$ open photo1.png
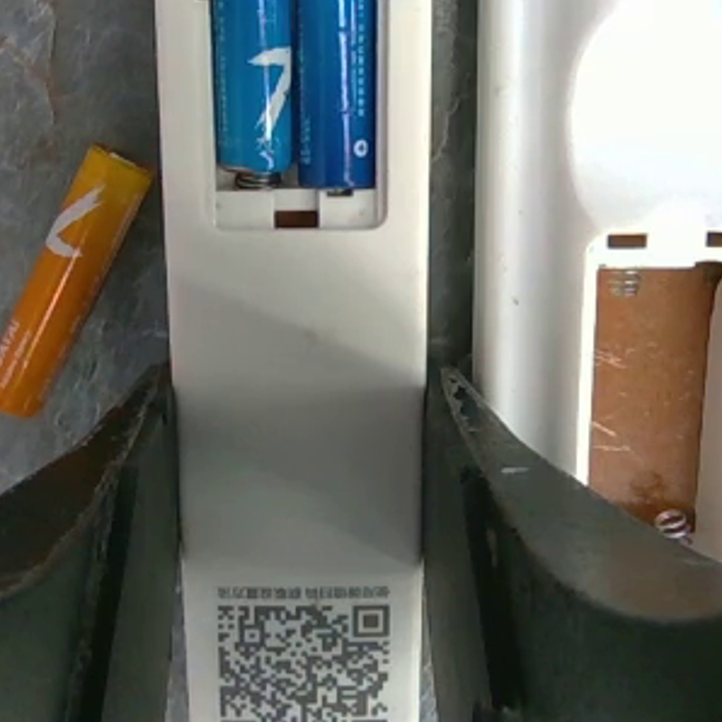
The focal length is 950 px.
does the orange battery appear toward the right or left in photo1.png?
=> left
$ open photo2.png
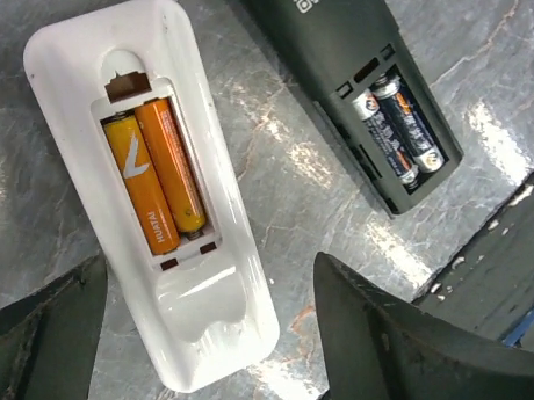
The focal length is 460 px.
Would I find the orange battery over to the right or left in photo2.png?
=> left
